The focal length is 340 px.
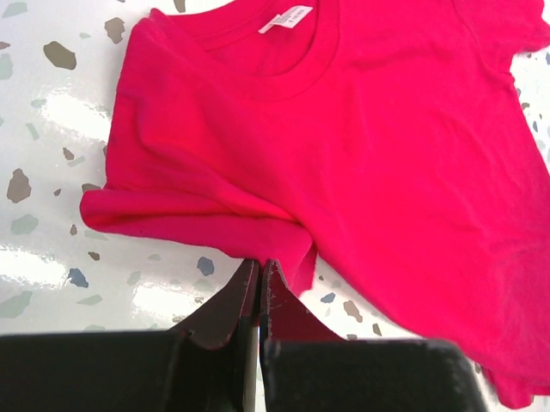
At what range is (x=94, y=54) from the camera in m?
0.219

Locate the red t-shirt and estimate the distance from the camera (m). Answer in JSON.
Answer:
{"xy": [370, 155], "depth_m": 0.325}

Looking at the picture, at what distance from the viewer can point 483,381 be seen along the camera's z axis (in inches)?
16.50

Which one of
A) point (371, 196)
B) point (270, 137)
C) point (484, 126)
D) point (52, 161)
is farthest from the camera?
point (484, 126)

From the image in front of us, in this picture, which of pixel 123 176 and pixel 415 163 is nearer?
pixel 123 176

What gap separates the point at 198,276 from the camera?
25.8 centimetres

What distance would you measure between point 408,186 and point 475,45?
0.175 meters

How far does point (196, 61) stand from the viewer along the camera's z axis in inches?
9.38

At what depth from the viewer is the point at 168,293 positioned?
24.9 centimetres

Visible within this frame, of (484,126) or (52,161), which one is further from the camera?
(484,126)

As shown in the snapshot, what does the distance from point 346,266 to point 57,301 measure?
0.224 m

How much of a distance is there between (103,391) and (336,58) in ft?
1.004

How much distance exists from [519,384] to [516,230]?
0.197 metres

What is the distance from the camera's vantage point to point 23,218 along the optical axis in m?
0.208

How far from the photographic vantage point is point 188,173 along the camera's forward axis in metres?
0.230

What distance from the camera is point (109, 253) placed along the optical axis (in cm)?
23.0

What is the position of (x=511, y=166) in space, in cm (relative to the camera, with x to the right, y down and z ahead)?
(28.8, -5.3, 41.3)

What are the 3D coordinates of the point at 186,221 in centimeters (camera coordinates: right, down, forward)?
(-6.5, 0.9, 23.3)
